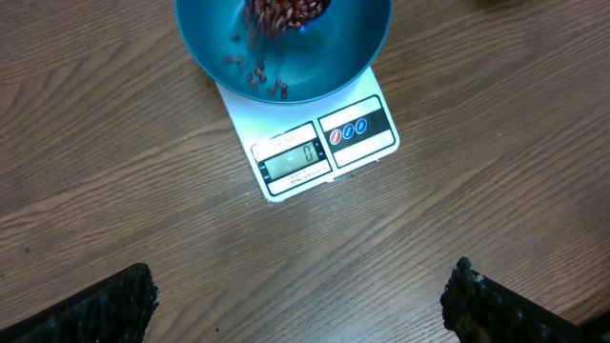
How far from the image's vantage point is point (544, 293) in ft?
1.111

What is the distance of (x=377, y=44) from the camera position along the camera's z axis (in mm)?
240

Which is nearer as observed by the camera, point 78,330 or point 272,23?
point 78,330

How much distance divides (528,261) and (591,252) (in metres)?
0.074

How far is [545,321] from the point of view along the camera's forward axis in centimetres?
6.3

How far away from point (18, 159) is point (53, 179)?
0.041 metres

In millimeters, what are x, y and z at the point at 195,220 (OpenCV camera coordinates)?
(-115, 50, 322)

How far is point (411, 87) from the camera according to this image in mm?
343

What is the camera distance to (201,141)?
32.7 centimetres

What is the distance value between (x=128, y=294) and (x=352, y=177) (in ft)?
0.887

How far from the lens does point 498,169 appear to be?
1.128ft

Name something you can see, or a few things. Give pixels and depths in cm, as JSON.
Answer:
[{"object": "scale", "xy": [357, 129], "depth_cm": 31.8}]

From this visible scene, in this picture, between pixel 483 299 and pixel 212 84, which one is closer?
pixel 483 299

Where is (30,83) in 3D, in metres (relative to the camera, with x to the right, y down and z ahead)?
(-0.289, -0.093, 0.320)

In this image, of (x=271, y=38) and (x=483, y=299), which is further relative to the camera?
(x=271, y=38)

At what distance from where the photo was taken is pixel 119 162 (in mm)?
320

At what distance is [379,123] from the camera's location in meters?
0.320

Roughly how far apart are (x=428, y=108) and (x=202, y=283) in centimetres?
30.7
